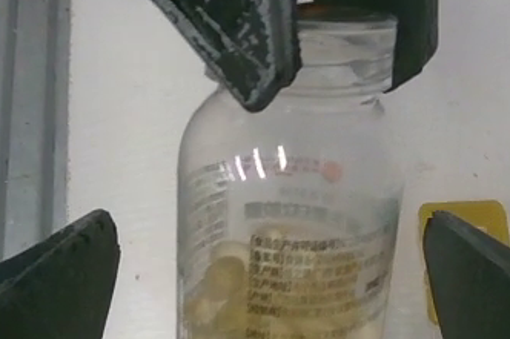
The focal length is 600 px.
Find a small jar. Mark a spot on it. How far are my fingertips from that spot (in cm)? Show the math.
Where the fingertips would meet: at (271, 223), depth ~ 14.9 cm
Small jar: at (291, 187), depth ~ 11.4 cm
Ahead = object depth - fingertip depth = 11.4 - 14.9 = -3.5 cm
Right of the fingertips ~ 0.4 cm
Down from the fingertips ~ -1.1 cm
Straight-line distance = sqrt(ahead**2 + right**2 + down**2) = sqrt((-3.5)**2 + 0.4**2 + (-1.1)**2) = 3.7 cm
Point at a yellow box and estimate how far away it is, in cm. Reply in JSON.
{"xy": [484, 213], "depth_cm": 28.6}
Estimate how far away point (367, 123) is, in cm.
11.4
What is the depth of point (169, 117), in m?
0.355
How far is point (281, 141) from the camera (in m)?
0.113
